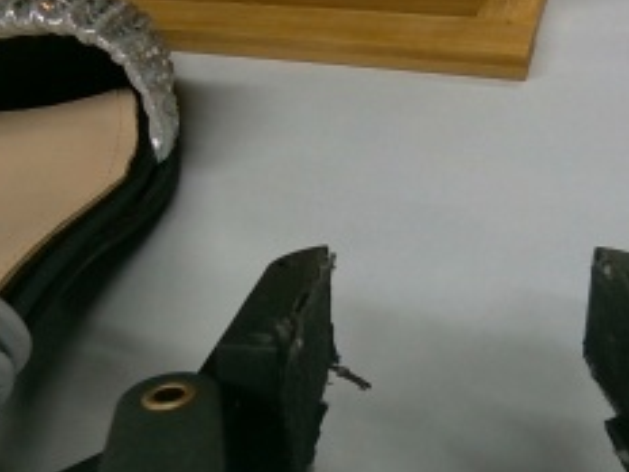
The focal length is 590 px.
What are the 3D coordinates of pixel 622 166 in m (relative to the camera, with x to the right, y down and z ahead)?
(0.087, -0.020, 0.155)

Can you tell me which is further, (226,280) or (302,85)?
(302,85)

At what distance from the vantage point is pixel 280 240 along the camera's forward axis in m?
0.17

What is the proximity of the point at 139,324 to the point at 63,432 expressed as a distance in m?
0.03

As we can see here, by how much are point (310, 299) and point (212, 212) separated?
10.0cm

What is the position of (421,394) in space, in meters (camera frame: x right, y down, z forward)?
(0.024, 0.035, 0.129)

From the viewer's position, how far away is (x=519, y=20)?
0.19 metres

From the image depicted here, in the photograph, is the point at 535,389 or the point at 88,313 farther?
the point at 88,313

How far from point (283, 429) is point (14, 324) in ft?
0.17

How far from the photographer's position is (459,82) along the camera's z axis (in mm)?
193

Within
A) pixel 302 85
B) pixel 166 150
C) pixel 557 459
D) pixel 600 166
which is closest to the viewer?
pixel 557 459

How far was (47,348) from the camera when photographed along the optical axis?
0.533 ft

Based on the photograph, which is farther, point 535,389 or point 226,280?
point 226,280

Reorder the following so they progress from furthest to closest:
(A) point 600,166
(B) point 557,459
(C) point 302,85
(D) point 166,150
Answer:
(C) point 302,85 > (D) point 166,150 > (A) point 600,166 > (B) point 557,459

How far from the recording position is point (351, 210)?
0.17m

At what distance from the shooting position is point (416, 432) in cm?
12.3

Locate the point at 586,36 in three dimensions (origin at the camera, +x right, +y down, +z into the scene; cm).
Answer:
(9.5, -7.0, 19.5)

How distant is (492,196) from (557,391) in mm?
59

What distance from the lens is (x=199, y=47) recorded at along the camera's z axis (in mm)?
235

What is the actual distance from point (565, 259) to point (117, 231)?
0.11m

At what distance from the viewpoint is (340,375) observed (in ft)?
0.44

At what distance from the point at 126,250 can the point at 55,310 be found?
0.02 m

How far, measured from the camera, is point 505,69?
0.612 feet
